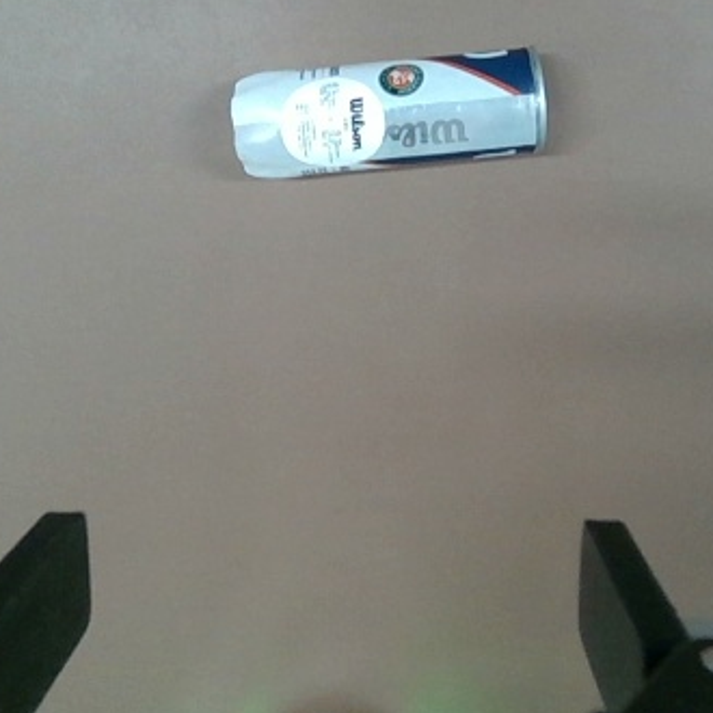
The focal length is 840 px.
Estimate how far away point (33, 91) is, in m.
0.64
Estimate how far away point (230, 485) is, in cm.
68.9
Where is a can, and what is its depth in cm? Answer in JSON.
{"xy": [394, 113], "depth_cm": 56.1}
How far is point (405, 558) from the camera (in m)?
0.70
